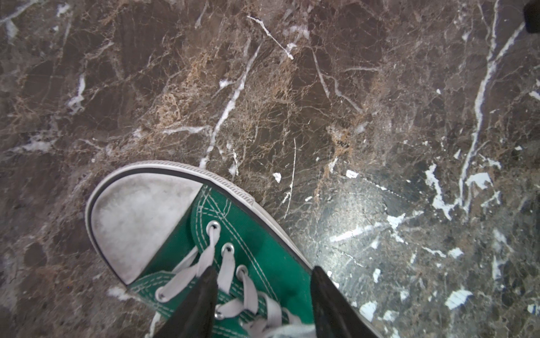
<question>Does shifting the gripper rightward move it toward the shoe at (169, 216)?
(a) Yes (b) No</question>
<answer>(b)</answer>
<question>gripper left or right of the scuffed white toe cap at (139, 209)?
(a) left (b) right</question>
<answer>(b)</answer>
<question>Should the gripper be moved down or up in the picture so that it moves toward the scuffed white toe cap at (139, 209)?
(a) up (b) down</question>
<answer>(a)</answer>
